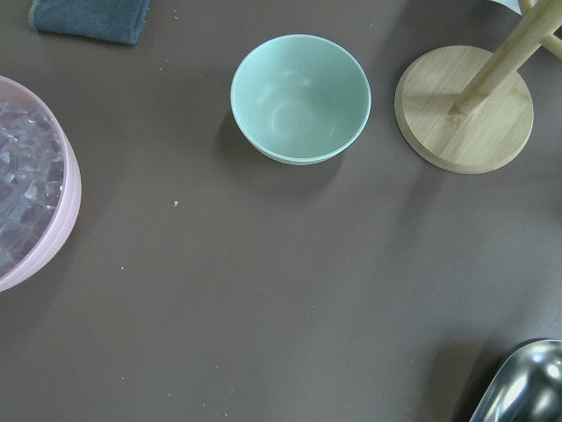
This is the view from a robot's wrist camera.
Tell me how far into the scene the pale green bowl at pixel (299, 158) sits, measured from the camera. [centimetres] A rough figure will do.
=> 37 centimetres
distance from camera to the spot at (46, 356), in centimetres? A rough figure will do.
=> 38 centimetres
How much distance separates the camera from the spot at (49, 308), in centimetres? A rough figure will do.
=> 39 centimetres
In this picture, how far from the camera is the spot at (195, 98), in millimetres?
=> 447 millimetres
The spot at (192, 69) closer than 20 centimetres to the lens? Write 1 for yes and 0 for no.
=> 0
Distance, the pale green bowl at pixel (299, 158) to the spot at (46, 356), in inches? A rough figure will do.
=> 12 inches
